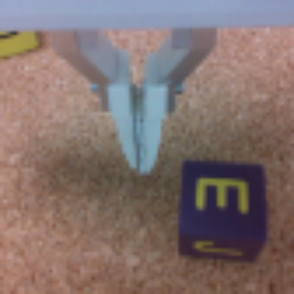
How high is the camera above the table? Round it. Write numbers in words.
Eighteen centimetres
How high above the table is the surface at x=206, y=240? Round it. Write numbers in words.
Three centimetres
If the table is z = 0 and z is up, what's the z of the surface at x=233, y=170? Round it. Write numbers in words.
Three centimetres
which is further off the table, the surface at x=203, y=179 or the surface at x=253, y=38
The surface at x=203, y=179
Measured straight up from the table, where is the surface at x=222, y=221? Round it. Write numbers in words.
Three centimetres
